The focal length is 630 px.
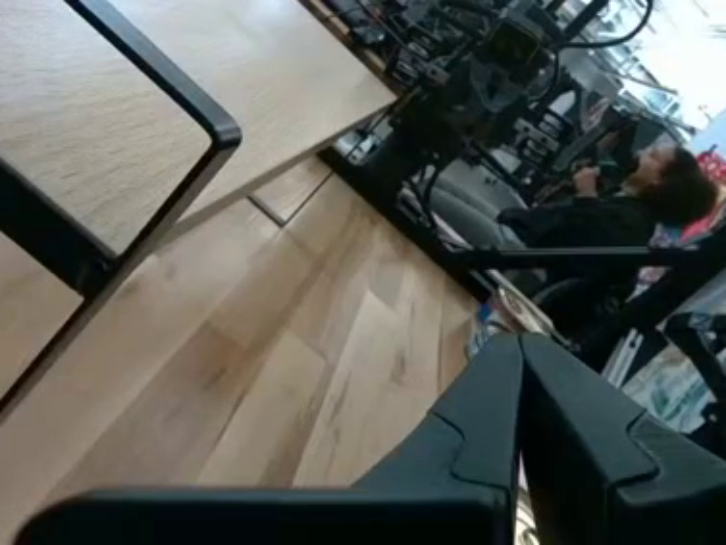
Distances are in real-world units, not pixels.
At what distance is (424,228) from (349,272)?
0.720ft

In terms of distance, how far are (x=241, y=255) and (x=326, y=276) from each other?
0.089 meters

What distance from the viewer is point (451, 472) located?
61 mm

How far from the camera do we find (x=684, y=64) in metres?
3.435

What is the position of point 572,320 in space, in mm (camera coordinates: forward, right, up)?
(820, 286, -66)

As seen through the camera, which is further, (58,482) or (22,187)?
(58,482)

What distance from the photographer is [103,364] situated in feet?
1.038

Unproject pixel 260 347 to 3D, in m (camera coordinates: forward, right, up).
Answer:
(0.408, -0.062, -0.047)

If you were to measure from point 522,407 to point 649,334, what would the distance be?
0.781 meters

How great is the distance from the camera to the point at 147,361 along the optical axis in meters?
0.336

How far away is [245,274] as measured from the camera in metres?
0.456

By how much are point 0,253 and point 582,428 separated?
32.4cm

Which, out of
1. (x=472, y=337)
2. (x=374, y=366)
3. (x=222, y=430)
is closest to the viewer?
(x=222, y=430)

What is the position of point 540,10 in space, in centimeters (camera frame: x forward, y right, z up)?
(58.9, 17.4, 25.9)

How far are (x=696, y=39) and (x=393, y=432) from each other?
3.844 meters

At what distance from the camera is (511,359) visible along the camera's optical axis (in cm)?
9.0

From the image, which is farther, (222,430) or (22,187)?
(222,430)

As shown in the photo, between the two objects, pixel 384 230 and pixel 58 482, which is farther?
pixel 384 230

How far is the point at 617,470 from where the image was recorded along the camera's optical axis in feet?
0.191

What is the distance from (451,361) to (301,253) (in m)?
0.177

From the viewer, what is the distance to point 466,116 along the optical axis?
66.7 centimetres

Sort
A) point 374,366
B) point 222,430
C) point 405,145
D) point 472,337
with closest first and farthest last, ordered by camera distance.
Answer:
point 222,430 → point 374,366 → point 472,337 → point 405,145

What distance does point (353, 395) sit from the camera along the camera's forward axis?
43.9 cm
